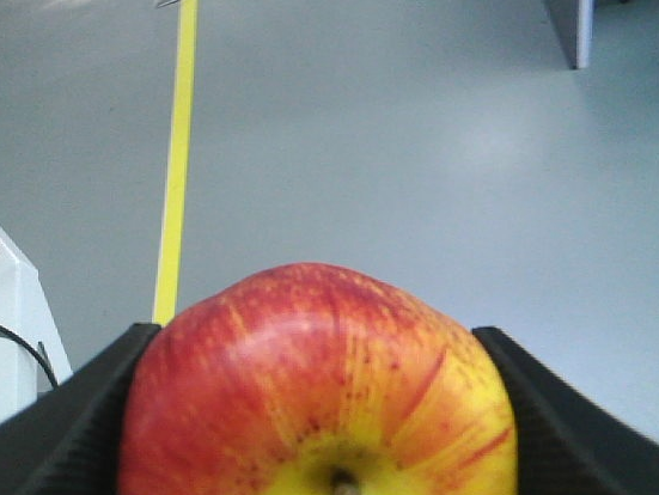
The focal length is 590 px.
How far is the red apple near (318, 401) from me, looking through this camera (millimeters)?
92 millimeters

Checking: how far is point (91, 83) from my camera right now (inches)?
73.4 inches

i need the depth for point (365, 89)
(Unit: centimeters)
150.7 centimeters

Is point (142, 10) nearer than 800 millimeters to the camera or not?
no

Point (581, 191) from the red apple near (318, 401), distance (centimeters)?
124.1 centimeters

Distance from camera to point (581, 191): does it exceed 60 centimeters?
yes

